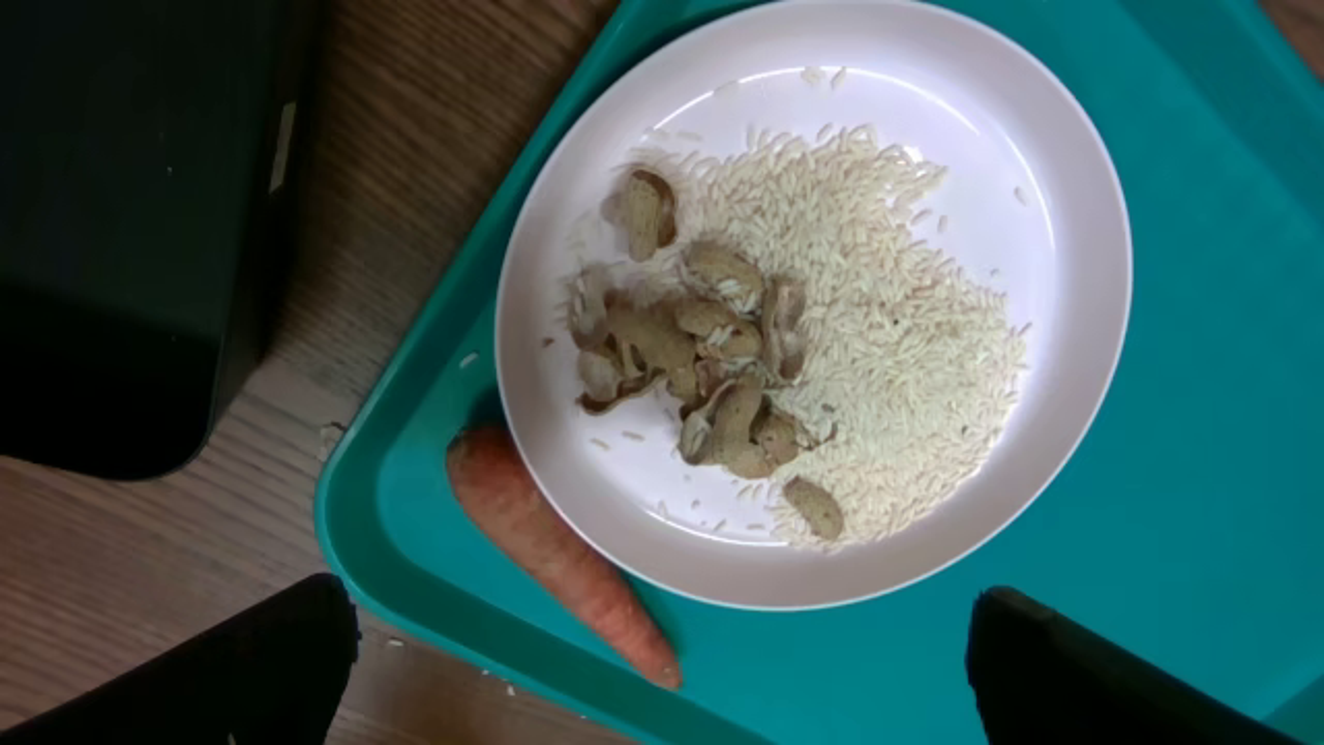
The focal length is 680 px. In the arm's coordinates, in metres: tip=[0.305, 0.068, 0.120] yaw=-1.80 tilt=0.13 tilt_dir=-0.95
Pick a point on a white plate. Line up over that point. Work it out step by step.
White plate: at (963, 100)
Spot straight below the gripper: (629, 360)
Error right in the image ≈ 0.093 m
Error up in the image ≈ 0.072 m
Image right, in the arm's axes = (cos(yaw), sin(yaw)) = (cos(-1.80), sin(-1.80)) = (-0.227, -0.974)
Image up, in the arm's axes = (-sin(yaw), cos(yaw)) = (0.974, -0.227)
Move = error right × image right + error up × image up = 0.093 × (-0.227, -0.974) + 0.072 × (0.974, -0.227) = (0.049, -0.107) m
New position = tip + move = (0.305, 0.068) + (0.049, -0.107) = (0.354, -0.039) m
Distance to move = √(0.049² + (-0.107)²) = 0.118 m
Lined up to begin with (within 0.02 m)? 0.118 ≥ 0.02, so no
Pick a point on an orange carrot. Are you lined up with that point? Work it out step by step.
Orange carrot: at (493, 487)
Spot straight below the gripper: (629, 360)
Error right in the image ≈ -0.041 m
Error up in the image ≈ -0.036 m
Image right, in the arm's axes = (cos(yaw), sin(yaw)) = (cos(-1.80), sin(-1.80)) = (-0.227, -0.974)
Image up, in the arm's axes = (-sin(yaw), cos(yaw)) = (0.974, -0.227)
Move = error right × image right + error up × image up = -0.041 × (-0.227, -0.974) + (-0.036) × (0.974, -0.227) = (-0.026, 0.048) m
New position = tip + move = (0.305, 0.068) + (-0.026, 0.048) = (0.279, 0.116) m
Distance to move = √((-0.026)² + 0.048²) = 0.055 m
Lined up (within 0.02 m)? 0.055 ≥ 0.02, so no
